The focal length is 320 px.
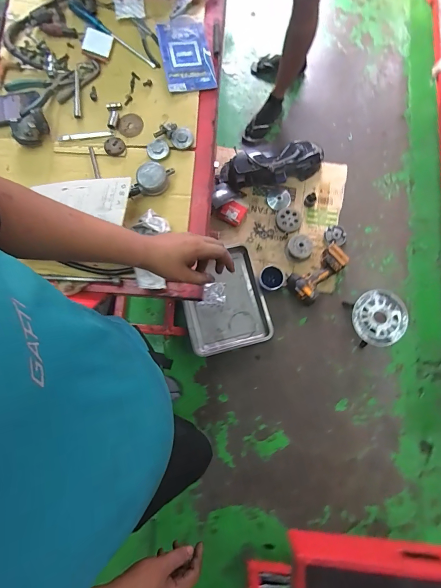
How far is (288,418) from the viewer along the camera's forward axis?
131.9cm

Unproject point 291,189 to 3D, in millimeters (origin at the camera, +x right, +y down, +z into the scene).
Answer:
(341, -496, 1513)

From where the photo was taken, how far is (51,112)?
0.82 m

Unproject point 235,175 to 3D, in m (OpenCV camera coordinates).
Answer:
(0.071, -0.549, 1.478)

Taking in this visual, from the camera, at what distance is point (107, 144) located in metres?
0.80

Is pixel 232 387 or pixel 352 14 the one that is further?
pixel 352 14

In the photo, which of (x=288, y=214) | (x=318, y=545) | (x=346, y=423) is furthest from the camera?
(x=288, y=214)

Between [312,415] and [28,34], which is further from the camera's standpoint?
[312,415]

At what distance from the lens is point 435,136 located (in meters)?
1.50

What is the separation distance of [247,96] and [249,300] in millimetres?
1045

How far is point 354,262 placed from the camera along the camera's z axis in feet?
4.72

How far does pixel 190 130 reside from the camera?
803mm

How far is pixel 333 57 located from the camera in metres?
1.72

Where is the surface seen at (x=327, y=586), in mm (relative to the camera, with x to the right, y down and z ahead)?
(245, 670, 705)

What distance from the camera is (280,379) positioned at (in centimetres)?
136.2

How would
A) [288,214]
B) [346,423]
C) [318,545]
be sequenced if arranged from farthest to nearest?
[288,214]
[346,423]
[318,545]

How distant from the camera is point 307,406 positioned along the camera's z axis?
1333mm

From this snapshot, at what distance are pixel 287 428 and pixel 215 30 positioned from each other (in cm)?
138.4

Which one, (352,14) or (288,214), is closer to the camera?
(288,214)

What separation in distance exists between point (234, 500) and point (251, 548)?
17.4 cm

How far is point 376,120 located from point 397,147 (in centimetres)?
17.1

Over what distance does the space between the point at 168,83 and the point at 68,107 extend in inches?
10.41

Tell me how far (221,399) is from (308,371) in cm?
39.5
